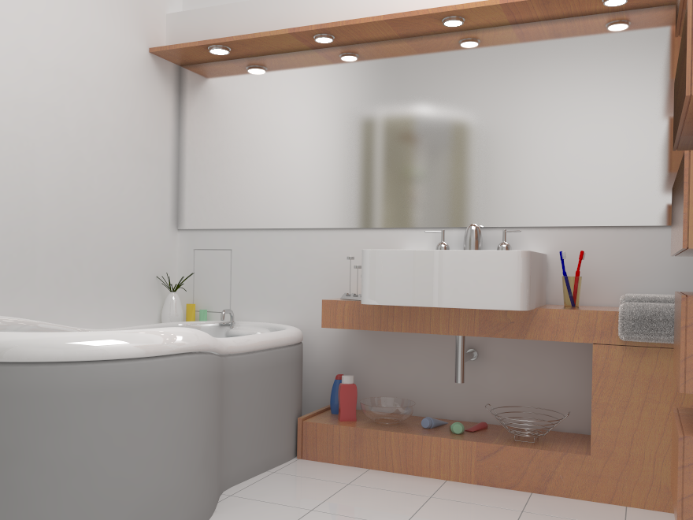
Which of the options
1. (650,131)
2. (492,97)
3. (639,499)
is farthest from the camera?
(492,97)

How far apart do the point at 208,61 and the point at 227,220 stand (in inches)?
33.3

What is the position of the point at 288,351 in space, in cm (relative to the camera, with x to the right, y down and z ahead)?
(-25, 39, 302)

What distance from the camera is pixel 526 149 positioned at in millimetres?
3063

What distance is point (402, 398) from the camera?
10.7 ft

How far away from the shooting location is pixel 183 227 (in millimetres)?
3755

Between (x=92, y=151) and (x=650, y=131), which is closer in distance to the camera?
(x=650, y=131)

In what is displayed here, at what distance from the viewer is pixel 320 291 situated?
135 inches

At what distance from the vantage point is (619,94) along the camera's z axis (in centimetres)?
292

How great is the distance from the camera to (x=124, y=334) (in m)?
1.98

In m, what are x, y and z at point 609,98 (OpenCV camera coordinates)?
(1.09, -0.67, 2.94)

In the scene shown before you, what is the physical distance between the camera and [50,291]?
2.95 m

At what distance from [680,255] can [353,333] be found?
1502 millimetres

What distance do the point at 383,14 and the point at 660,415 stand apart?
2.04 metres

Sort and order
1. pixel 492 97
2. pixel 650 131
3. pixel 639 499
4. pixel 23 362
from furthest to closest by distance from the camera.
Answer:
pixel 492 97, pixel 650 131, pixel 639 499, pixel 23 362

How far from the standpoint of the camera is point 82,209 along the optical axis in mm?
3120

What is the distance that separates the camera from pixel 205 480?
226cm

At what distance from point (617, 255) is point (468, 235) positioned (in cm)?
61

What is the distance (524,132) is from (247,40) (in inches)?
53.8

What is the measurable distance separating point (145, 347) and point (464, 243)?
1567 millimetres

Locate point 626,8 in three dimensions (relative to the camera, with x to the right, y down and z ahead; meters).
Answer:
(1.14, -1.02, 2.89)

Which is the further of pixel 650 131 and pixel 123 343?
pixel 650 131
